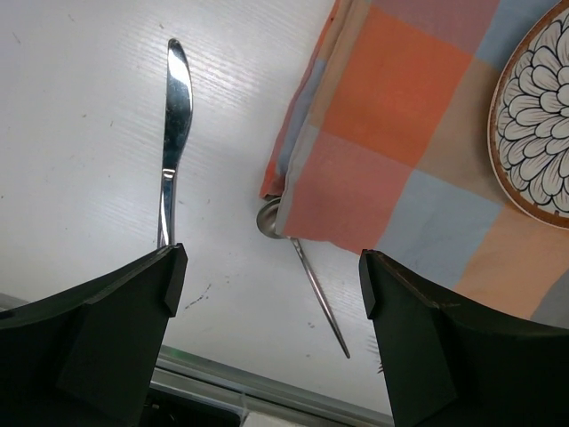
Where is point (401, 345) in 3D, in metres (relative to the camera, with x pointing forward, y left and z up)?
(0.105, -0.035, -0.039)

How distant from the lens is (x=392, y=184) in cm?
32.6

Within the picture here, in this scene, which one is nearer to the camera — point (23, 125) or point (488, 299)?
point (23, 125)

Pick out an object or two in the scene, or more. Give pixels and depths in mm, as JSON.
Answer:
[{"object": "knife", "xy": [175, 133], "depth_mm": 309}, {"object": "table", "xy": [81, 178], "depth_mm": 317}]

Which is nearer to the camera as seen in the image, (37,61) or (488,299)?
(37,61)

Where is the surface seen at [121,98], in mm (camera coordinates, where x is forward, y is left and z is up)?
(298, 140, 102)

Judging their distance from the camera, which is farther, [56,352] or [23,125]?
[23,125]

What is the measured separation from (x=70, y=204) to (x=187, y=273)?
0.415 ft

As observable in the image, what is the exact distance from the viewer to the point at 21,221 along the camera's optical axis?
1.074 feet

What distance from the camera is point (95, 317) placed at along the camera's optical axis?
0.087 metres

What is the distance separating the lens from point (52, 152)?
1.013 feet

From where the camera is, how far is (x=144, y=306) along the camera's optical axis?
11.5cm

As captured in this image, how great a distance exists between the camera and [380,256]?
0.444ft

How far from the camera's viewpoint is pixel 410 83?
29.7cm

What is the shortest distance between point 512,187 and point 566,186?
2.29 inches

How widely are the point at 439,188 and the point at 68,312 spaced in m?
0.322

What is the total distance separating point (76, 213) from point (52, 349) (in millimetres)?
299

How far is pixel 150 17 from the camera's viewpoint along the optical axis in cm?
28.0
